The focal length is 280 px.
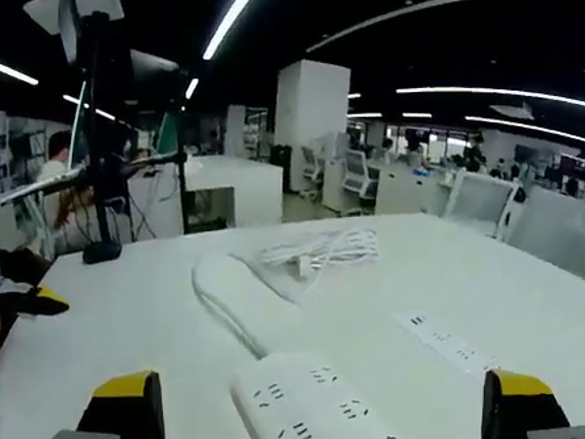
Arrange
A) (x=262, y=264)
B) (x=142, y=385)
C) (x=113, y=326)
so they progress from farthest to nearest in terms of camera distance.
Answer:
(x=262, y=264) > (x=113, y=326) > (x=142, y=385)

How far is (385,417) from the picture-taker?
18.5cm

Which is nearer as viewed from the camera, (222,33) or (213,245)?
(213,245)

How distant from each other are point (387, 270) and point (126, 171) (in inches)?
72.37

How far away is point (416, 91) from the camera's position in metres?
4.23

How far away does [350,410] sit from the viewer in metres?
0.17

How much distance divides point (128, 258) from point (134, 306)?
194 millimetres

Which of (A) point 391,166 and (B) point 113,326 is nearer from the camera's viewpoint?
(B) point 113,326

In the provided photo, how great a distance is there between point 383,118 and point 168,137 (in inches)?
170.93

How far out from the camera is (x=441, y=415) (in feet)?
0.58

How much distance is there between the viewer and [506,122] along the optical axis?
11.288 ft

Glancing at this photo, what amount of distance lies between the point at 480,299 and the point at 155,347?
19.06 inches

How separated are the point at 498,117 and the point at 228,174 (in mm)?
4401

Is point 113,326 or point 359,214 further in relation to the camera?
point 359,214

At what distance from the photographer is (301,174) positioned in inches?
180.32

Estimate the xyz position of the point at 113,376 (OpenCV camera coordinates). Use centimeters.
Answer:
(-19.5, 15.3, 21.1)

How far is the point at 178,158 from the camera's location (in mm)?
1544

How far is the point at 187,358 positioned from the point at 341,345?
175mm

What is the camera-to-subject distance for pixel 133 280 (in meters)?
0.41

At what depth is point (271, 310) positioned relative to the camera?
0.35 meters

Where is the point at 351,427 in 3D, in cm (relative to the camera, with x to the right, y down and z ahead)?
(3.9, 14.8, 15.4)

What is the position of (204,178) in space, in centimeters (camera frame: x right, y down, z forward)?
(-67.2, -32.5, 203.1)

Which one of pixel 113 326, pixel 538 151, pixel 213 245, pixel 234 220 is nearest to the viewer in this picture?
pixel 113 326
